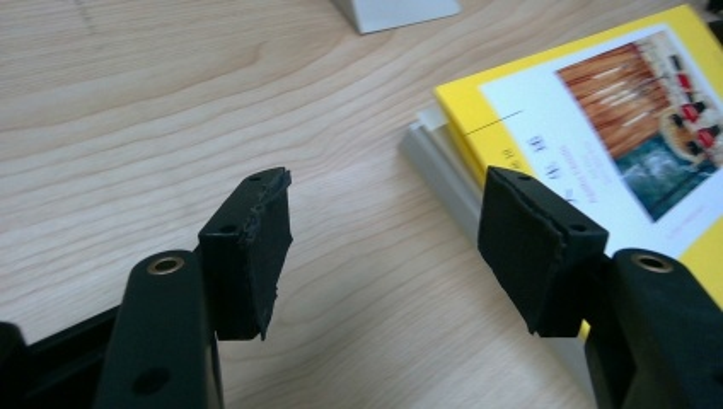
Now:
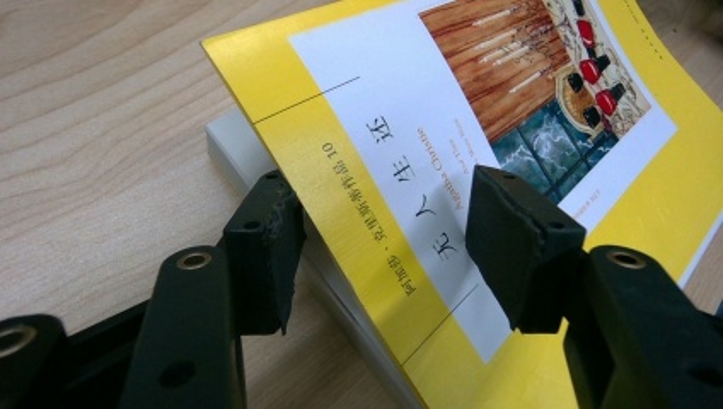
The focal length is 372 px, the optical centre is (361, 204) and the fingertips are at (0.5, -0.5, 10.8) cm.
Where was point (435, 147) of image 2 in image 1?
[574, 159]
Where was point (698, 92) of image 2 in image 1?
out of view
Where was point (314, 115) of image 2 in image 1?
[497, 132]
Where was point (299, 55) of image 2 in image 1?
[487, 96]
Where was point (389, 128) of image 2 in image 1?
[543, 143]
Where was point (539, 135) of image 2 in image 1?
[650, 158]
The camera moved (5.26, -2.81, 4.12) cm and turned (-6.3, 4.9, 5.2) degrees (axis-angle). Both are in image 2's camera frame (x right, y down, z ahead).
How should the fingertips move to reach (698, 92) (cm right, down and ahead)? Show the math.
Match in image 1: out of view, so can't triangulate
Depth by eye ~ 19.8 cm
Right of the camera ~ 18.1 cm
Down from the camera ~ -6.0 cm
From the fingertips = (right, down, depth) - fingertips = (18.1, -6.0, 19.8) - (0.5, -0.5, 10.8) = (17.6, -5.5, 9.0) cm
If I closed now, would that point be between the fingertips? no
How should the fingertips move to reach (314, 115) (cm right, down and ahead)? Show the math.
Match in image 1: (497, 132)
Lens distortion: small
With the camera's turn undone = (497, 132) rotated by (6.3, -4.9, -5.2) degrees = (456, 80)
Parallax in x = 456 - 314 = 142 px
Pixels from centre = 456 - 361 = 95 px
Depth = (focal length * move right - pixels from centre * move ahead) / parallax = (372 * 5.26 - 95 * 4.12) / 142 = (1956.72 - 391.4) / 142 = 1565.32 / 142 = 11.0 cm
Right of the camera = (x - centre x) * depth / focal length = (314 - 361) * 11.0 / 372 = -1.4 cm
Down from the camera = (y - centre y) * depth / focal length = (115 - 204) * 11.0 / 372 = -2.6 cm
From the fingertips = (right, down, depth) - fingertips = (-1.4, -2.6, 11.0) - (0.5, -0.5, 10.8) = (-1.9, -2.1, 0.2) cm
If I closed now, would that point be between the fingertips? no
